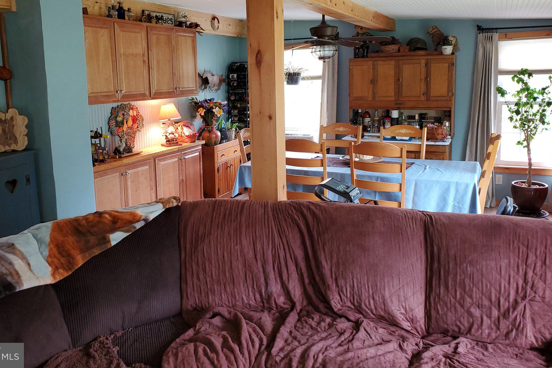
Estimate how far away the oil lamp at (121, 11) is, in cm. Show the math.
Edge pixels: (120, 1), (120, 19)
Physical size: about 17.3 cm
Size in the image = 19 - 1 = 18 px
Focal length: about 470 px
Depth = focal length * physical size / size in the image = 470 * 17.3 / 18 = 451.7 cm
